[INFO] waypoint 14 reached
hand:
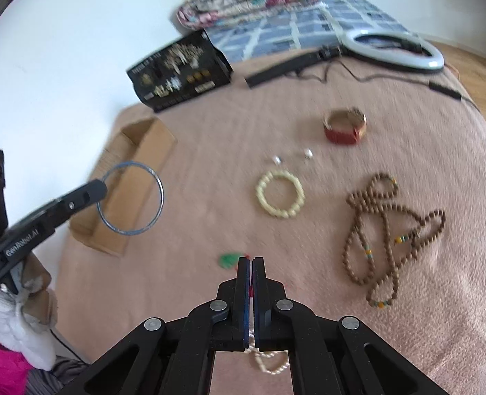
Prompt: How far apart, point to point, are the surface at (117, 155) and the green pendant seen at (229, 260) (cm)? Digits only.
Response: 39

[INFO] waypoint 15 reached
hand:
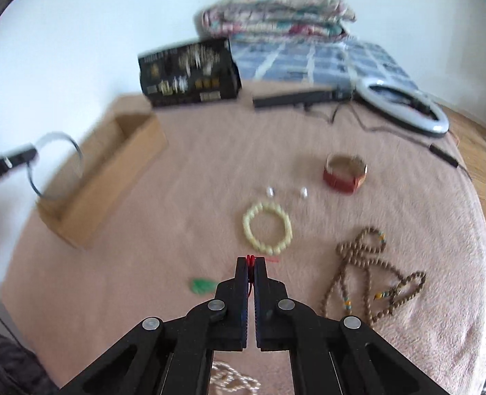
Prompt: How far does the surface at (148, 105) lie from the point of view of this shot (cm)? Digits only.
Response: 50

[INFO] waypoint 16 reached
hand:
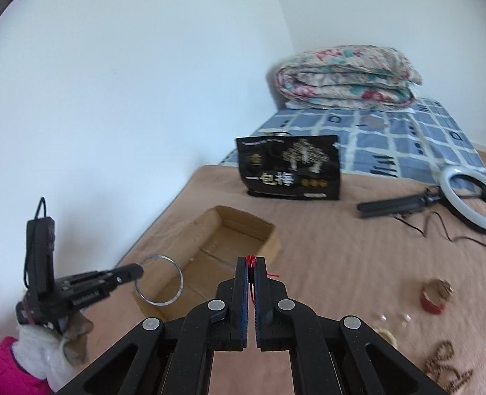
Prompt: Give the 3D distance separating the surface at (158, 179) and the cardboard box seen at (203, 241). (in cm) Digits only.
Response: 26

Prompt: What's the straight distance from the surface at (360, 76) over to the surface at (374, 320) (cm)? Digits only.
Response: 98

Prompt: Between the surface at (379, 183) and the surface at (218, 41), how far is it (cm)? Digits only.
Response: 77

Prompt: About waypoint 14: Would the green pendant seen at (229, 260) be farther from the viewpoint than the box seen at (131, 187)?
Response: nope

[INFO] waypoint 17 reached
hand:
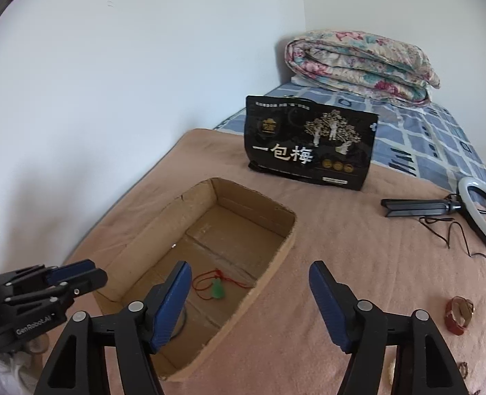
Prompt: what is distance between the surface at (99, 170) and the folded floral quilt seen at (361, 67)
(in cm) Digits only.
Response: 102

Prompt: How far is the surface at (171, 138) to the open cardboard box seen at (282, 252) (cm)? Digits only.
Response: 44

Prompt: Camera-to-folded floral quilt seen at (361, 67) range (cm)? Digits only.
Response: 69

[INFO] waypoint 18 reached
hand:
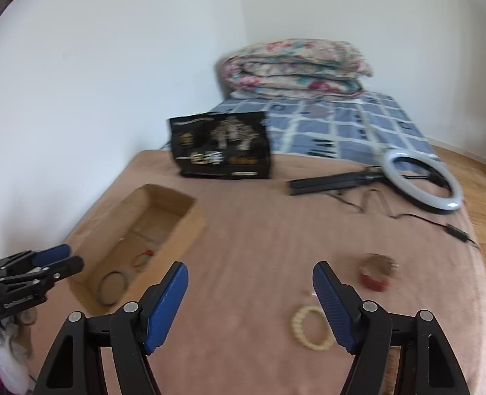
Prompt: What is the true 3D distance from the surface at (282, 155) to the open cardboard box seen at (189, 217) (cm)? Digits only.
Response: 30

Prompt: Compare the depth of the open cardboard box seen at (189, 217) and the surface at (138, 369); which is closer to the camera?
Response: surface at (138, 369)

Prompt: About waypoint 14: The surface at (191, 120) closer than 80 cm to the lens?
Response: yep

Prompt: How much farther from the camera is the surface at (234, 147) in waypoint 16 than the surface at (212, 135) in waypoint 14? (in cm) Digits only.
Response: 51

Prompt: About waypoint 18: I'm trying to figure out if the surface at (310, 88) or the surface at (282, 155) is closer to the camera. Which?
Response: surface at (282, 155)

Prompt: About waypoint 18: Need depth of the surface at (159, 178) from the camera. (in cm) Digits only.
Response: 54

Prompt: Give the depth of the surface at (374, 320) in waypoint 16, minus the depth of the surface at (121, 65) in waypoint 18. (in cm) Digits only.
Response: -26

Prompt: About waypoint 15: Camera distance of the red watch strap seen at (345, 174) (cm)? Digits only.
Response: 25

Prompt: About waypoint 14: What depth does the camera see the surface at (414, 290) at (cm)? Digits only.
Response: 13

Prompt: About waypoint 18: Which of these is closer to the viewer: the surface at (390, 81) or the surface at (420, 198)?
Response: surface at (420, 198)

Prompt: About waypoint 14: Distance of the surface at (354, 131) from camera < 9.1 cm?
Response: nope

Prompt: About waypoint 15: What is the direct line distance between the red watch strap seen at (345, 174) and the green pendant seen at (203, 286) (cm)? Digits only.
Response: 22

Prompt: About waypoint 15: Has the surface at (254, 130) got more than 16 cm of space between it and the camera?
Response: yep

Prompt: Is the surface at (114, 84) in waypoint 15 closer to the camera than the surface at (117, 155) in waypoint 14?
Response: nope

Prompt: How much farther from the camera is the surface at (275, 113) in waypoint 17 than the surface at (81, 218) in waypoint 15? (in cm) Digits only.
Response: 11

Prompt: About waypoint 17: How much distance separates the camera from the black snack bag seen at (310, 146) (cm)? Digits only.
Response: 35

